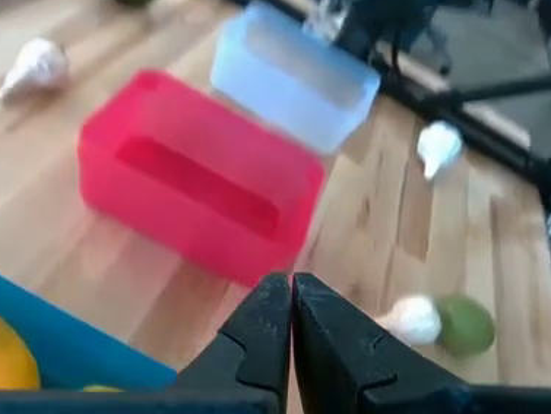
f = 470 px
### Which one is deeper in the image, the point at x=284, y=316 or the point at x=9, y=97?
The point at x=9, y=97

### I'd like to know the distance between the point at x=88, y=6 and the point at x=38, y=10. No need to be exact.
6 cm

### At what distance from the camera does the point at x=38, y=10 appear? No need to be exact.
50 cm

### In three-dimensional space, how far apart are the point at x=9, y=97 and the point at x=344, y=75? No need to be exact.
37 cm

